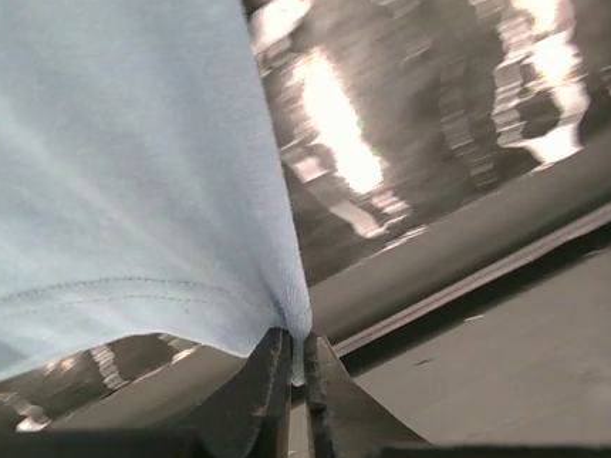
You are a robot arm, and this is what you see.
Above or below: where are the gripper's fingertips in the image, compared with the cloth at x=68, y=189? Below
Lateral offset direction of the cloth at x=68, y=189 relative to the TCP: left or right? left
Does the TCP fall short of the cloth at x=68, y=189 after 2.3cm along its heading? Yes
